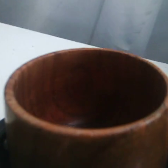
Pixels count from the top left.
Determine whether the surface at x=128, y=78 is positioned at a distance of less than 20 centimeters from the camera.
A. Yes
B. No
A
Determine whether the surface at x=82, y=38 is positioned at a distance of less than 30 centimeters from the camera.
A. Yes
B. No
B
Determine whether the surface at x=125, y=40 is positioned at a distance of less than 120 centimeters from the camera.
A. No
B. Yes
B
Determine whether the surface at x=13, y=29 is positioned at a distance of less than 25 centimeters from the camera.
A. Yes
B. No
B
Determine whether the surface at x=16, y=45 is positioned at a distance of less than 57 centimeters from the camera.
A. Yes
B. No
A
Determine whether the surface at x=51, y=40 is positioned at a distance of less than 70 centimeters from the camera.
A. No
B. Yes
B
